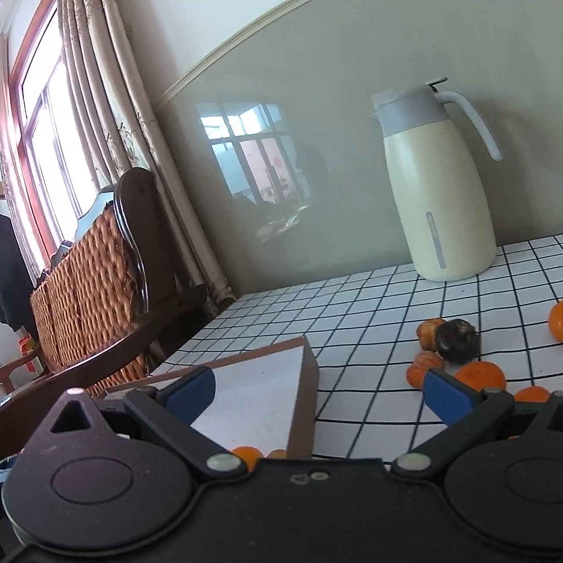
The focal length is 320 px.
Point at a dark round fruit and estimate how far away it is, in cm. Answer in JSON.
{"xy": [456, 337], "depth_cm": 26.4}
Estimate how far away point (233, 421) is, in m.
0.31
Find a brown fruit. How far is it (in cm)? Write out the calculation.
Location: (425, 360)
Endpoints: (408, 382), (436, 354)
Apparent span = √((436 − 408)² + (382 − 354)²) = 40 px
Actual span ≈ 3.3 cm
Depth = focal length × actual span / apparent span = 320 × 3.3 / 40 = 26.4 cm
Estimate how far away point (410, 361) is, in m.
0.30
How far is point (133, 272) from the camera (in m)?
0.65
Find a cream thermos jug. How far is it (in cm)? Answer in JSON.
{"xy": [432, 170], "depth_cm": 37.1}
